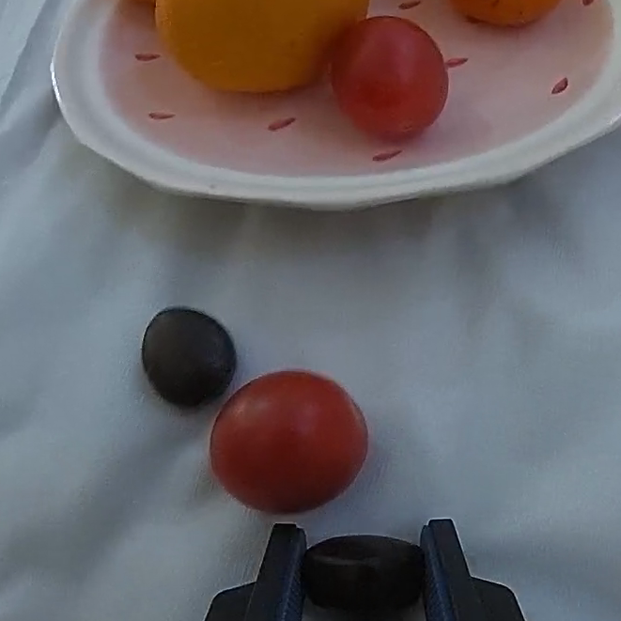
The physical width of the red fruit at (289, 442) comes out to 1.3 in.
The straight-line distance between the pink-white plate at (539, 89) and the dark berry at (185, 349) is 4.9 in.
